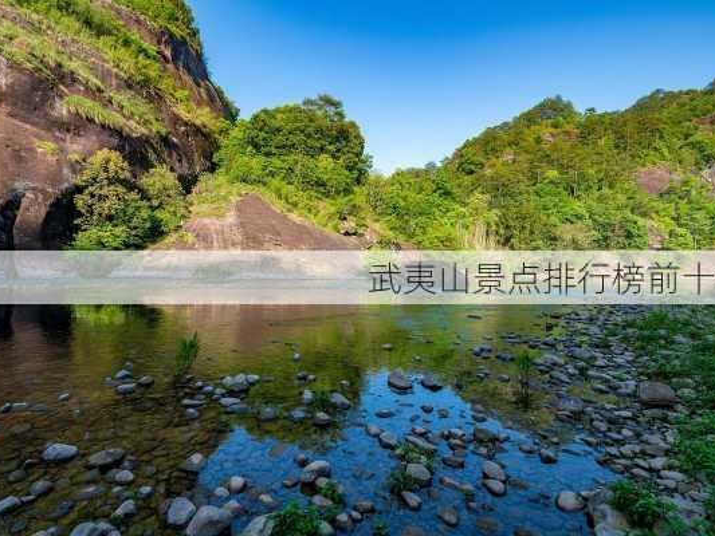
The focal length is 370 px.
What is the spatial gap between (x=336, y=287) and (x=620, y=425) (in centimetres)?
2349

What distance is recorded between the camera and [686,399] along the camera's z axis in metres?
6.12

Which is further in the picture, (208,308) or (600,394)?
(208,308)

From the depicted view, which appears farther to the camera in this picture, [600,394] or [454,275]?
[454,275]

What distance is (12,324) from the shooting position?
35.3ft

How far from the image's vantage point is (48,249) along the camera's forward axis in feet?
81.1

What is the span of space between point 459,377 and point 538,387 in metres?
1.42

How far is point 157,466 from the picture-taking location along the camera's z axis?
396cm

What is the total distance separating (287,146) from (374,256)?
20266 mm

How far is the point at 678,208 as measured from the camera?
61137mm

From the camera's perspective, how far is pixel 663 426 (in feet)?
17.3

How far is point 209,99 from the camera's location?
54.3 metres

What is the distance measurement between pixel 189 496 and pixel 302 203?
127 ft

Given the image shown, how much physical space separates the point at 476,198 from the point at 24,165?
180ft

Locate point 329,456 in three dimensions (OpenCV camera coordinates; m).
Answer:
(-0.35, 2.28, 4.42)

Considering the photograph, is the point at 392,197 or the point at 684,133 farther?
the point at 684,133

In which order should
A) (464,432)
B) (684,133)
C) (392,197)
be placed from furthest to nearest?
(684,133), (392,197), (464,432)

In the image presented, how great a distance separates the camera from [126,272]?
27.8 metres

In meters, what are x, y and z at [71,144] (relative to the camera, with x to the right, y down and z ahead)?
(-22.38, -9.71, 27.69)

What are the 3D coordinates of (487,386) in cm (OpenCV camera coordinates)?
(244, 224, 705)

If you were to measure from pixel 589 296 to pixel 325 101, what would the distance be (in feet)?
141

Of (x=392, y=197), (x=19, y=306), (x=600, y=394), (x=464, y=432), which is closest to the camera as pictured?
(x=464, y=432)

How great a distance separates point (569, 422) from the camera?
18.1ft
